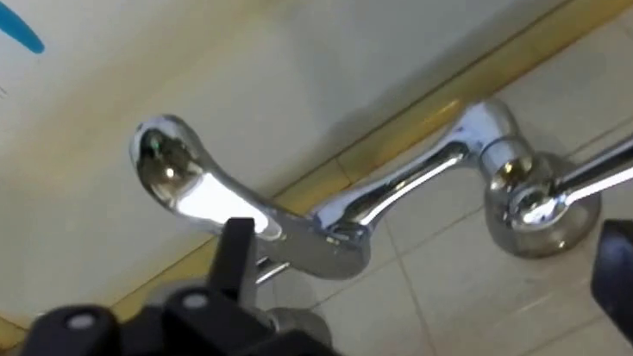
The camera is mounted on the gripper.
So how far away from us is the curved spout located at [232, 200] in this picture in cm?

25.7

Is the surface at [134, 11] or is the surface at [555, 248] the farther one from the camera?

surface at [134, 11]

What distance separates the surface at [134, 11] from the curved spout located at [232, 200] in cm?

39.3

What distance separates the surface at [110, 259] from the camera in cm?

59.8

